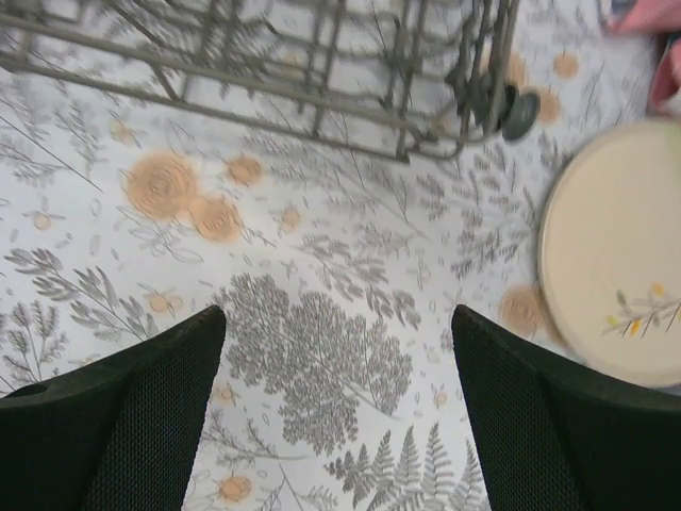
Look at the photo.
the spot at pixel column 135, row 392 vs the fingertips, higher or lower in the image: lower
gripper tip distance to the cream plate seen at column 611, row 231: 11.2 inches
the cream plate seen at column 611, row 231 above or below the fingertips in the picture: above
